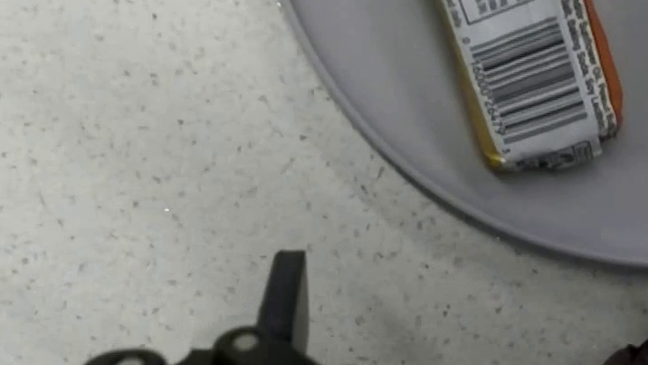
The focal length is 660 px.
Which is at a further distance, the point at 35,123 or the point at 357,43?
the point at 35,123

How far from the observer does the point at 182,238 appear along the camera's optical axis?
257mm

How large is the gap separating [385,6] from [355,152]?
2.03 inches

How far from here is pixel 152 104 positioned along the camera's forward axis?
0.24 meters

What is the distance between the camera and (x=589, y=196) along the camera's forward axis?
214 millimetres

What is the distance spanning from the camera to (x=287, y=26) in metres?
0.22

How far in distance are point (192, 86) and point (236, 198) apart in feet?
0.14

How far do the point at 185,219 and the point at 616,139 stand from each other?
0.16 meters

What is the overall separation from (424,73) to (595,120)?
5.6cm

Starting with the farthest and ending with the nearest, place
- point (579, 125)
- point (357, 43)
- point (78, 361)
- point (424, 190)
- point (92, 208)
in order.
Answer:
1. point (78, 361)
2. point (92, 208)
3. point (424, 190)
4. point (357, 43)
5. point (579, 125)

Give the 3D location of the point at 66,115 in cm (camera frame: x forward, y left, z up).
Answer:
(24.8, 9.4, 2.4)

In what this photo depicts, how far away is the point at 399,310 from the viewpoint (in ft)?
0.82

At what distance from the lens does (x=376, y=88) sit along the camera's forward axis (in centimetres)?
21.2

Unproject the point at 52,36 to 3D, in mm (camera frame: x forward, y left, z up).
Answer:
(240, 95, 51)

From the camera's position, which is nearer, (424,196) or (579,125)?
(579,125)

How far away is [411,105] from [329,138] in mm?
34

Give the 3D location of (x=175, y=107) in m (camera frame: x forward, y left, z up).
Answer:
(0.240, 0.053, 0.027)

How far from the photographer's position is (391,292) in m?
0.25

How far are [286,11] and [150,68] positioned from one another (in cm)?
6.0

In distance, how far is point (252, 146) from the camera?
9.41 inches

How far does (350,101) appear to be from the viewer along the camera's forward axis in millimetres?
212

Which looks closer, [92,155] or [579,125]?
[579,125]

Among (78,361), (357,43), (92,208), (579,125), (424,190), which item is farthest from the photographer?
(78,361)
